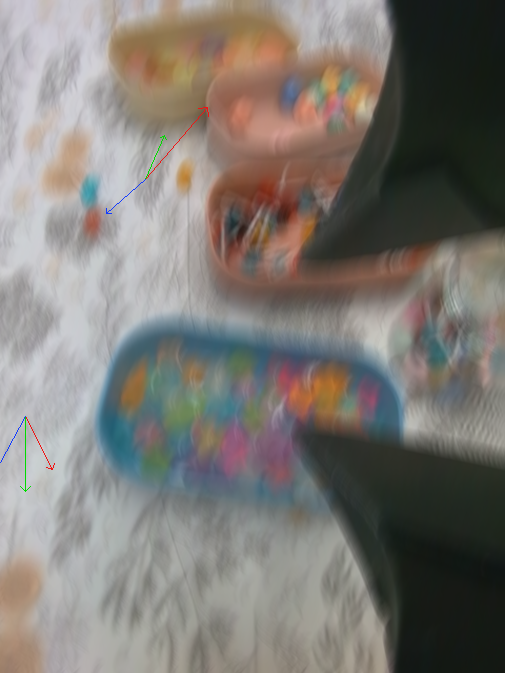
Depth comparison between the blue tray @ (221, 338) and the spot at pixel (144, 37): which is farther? the spot at pixel (144, 37)
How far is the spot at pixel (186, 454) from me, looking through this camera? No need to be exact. ~268 millimetres
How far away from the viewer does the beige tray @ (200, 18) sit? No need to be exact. ~420 millimetres
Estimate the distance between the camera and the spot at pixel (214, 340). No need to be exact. ~286 millimetres
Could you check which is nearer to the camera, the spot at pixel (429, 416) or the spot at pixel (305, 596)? the spot at pixel (305, 596)
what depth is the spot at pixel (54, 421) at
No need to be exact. ~279 millimetres
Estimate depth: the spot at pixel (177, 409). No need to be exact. ~279 millimetres
